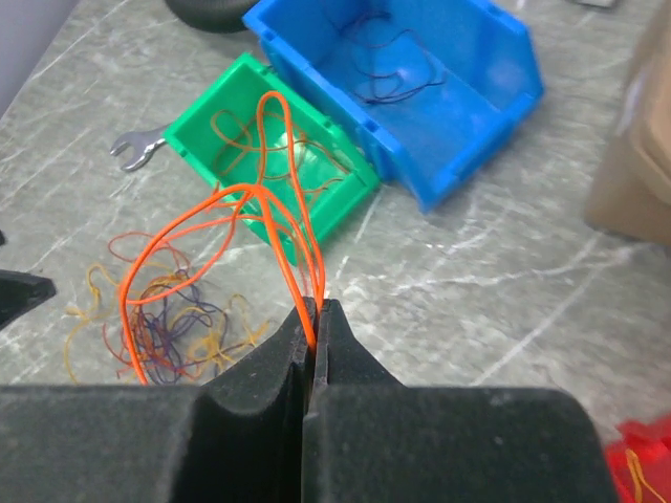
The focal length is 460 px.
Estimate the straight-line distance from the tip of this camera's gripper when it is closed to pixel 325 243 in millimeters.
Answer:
324

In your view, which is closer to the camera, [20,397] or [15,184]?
[20,397]

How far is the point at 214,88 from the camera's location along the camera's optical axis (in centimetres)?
44.6

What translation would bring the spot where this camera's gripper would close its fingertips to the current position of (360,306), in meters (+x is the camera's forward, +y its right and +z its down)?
(0.302, 0.030, 0.036)

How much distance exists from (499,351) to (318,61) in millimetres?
366

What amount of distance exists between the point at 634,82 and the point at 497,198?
15.1 centimetres

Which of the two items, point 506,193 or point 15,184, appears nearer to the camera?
point 506,193

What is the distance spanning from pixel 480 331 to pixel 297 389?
378 mm

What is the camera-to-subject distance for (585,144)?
1.458 feet

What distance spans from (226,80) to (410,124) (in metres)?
0.192

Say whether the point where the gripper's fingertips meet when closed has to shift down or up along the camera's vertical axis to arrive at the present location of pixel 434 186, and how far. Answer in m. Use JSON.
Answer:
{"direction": "up", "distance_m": 0.076}

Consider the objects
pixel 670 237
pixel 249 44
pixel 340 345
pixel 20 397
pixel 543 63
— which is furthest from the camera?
pixel 249 44

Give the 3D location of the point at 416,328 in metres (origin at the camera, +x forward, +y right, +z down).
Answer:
(0.436, 0.078, 0.074)

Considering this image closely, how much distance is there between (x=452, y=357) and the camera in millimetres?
424

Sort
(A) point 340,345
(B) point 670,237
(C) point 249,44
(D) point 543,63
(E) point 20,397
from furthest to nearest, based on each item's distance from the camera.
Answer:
(C) point 249,44 > (D) point 543,63 > (B) point 670,237 > (A) point 340,345 > (E) point 20,397

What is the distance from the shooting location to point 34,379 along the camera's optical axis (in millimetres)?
503

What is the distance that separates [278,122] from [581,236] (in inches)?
13.18

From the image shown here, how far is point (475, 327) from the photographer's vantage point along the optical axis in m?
0.426

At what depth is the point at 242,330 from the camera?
0.469m

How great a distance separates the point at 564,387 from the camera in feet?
1.315

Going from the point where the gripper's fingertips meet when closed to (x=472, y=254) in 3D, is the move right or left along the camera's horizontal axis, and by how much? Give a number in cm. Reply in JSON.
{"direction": "right", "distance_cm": 13.8}

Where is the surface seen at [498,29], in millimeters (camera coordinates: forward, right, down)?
(378, 137, -186)

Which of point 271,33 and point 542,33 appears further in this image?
point 542,33

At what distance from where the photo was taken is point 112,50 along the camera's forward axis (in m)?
0.587

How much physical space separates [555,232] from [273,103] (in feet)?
1.041

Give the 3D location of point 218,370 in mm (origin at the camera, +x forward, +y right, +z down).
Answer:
(464, -119, 121)

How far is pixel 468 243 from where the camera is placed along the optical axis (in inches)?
17.51
